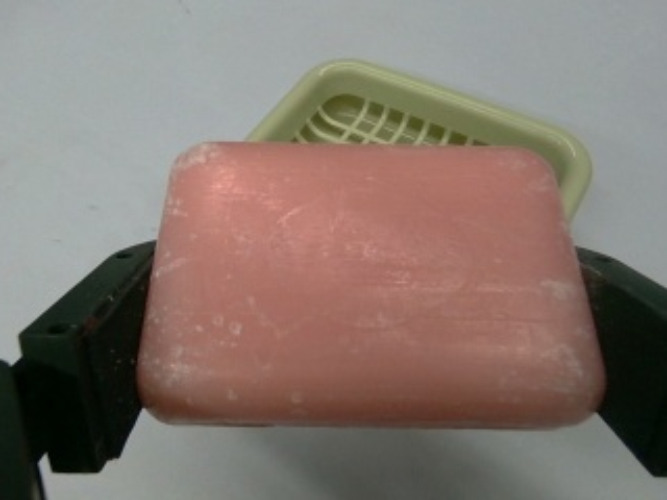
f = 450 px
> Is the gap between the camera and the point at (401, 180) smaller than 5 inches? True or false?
True.
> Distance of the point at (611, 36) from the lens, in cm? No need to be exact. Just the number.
24
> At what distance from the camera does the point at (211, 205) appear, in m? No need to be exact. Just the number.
0.08
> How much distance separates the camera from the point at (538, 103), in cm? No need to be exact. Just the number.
22
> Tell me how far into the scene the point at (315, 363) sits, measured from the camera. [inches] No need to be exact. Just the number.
3
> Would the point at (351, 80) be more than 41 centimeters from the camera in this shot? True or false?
False.
